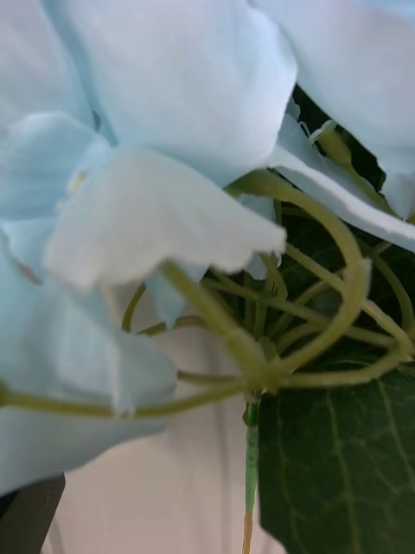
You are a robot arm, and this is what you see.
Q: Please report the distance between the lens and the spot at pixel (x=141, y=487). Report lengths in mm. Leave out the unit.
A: 137
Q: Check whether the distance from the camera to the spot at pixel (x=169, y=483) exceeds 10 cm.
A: yes
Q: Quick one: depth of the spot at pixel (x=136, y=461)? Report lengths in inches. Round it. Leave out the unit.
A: 5
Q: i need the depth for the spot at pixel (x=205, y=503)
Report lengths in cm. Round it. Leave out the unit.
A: 13
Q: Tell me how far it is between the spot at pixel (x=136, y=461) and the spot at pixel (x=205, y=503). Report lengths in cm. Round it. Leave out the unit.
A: 3
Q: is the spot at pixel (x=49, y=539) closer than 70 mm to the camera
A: no
